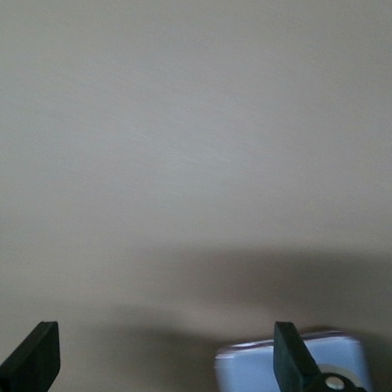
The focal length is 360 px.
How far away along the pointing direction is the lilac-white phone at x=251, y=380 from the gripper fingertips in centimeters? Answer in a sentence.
The forward offset of the lilac-white phone at x=251, y=380 from the gripper's fingertips along the gripper's pointing direction is 3.6 cm.
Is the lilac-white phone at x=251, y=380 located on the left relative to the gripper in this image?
no
